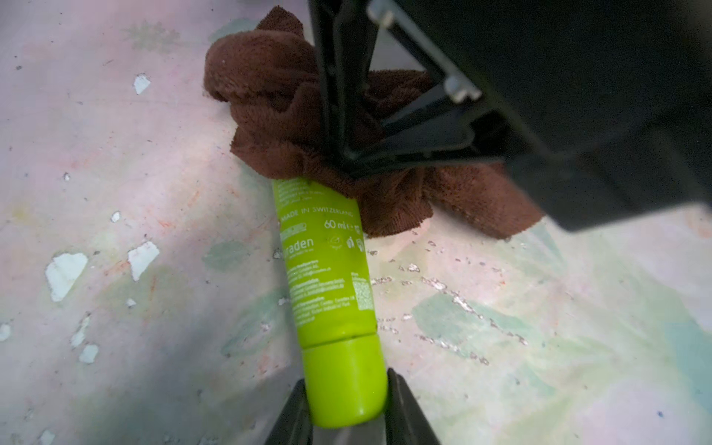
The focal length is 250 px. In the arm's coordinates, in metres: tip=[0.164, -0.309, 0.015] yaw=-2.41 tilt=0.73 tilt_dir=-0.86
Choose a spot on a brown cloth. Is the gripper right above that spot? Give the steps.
Brown cloth: pixel (269, 89)
Spot straight below the gripper: (349, 376)
Error right in the image ≈ -0.032 m
Error up in the image ≈ 0.101 m
Image right, in the arm's axes = (cos(yaw), sin(yaw)) = (cos(-2.41), sin(-2.41)) = (-0.744, -0.668)
Image up, in the arm's axes = (-sin(yaw), cos(yaw)) = (0.668, -0.744)
Move = error right × image right + error up × image up = -0.032 × (-0.744, -0.668) + 0.101 × (0.668, -0.744) = (0.091, -0.054) m
New position = tip + move = (0.164, -0.309) + (0.091, -0.054) = (0.255, -0.363) m
Length of the move = √(0.091² + (-0.054)²) = 0.106 m
Lined up (within 0.02 m)? 0.106 ≥ 0.02, so no
